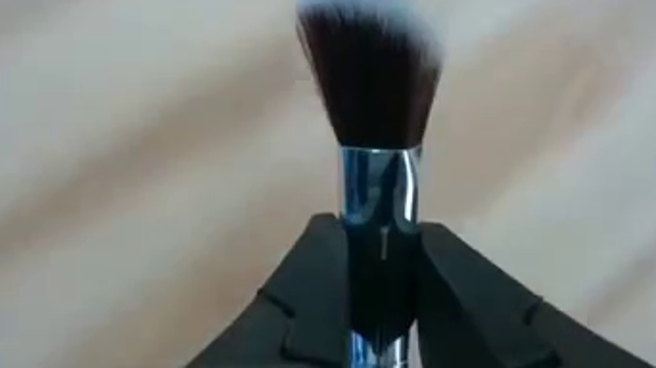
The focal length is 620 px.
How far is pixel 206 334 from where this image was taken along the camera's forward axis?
18.4cm

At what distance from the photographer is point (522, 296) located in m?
0.077

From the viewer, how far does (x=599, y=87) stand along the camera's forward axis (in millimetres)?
210

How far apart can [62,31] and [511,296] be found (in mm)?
169

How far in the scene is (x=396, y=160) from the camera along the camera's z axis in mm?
94

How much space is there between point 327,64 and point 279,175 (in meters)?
0.105

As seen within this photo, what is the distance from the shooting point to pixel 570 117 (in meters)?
0.207

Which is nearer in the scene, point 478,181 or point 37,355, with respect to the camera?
point 37,355

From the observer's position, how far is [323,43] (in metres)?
0.088

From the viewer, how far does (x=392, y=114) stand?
0.300ft

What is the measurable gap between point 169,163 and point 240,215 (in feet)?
0.088

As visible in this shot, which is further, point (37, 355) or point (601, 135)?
point (601, 135)

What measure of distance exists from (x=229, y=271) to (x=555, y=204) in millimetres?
106

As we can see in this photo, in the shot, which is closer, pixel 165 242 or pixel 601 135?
pixel 165 242

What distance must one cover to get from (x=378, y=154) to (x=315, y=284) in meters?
0.024

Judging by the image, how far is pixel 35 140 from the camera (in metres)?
0.187

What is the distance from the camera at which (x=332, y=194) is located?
0.194 meters

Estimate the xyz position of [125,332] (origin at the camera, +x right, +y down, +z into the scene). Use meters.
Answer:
(-0.058, 0.042, 0.182)

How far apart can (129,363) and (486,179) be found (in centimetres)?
12.1

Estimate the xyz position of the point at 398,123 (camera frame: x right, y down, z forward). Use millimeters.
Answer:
(10, -9, 92)

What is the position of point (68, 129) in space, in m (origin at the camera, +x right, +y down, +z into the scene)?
(-0.079, -0.017, 0.189)
